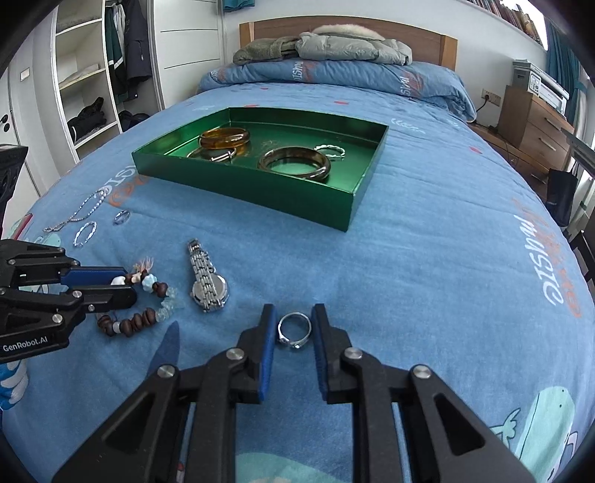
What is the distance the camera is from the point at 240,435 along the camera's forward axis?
7.9cm

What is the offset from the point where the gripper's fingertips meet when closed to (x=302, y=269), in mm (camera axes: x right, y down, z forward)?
(4, -24, 16)

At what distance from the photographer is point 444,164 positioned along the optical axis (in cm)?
27.3

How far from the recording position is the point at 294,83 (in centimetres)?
97.0

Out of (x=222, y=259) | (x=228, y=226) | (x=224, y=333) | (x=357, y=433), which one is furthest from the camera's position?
(x=228, y=226)

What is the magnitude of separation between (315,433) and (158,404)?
7.1 centimetres

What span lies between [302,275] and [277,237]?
38mm

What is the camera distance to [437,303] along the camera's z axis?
0.123m

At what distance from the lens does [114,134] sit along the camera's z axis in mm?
929

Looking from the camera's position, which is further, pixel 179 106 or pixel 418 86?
pixel 418 86

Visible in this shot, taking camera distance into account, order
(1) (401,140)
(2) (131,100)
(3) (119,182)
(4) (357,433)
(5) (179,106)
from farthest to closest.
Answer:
(2) (131,100) → (5) (179,106) → (1) (401,140) → (3) (119,182) → (4) (357,433)

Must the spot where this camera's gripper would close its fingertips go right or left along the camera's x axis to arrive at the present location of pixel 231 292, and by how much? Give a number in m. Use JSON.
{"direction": "left", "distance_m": 0.039}

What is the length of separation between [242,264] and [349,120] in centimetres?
27.8

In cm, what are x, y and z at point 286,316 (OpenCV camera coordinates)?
(-0.4, 3.6, 12.0)

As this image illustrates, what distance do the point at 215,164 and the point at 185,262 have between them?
92 mm

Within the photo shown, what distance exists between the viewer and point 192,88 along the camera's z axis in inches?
49.24

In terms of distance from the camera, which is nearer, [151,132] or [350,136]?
[350,136]

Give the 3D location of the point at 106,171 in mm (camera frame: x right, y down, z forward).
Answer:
(-351, -146, 299)

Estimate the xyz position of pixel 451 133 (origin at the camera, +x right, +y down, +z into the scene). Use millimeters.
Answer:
(421, -312, 444)

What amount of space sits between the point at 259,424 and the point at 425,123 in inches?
26.68

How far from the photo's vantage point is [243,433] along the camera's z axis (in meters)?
0.079

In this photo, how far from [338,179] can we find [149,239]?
18.7 centimetres

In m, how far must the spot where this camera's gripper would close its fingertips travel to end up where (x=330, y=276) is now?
0.031

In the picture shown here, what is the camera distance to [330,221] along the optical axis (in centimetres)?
16.7

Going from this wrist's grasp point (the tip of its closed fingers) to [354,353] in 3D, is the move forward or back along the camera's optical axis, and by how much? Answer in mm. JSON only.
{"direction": "back", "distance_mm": 51}

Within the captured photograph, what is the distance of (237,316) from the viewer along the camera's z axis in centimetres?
12.2

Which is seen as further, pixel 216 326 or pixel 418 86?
pixel 418 86
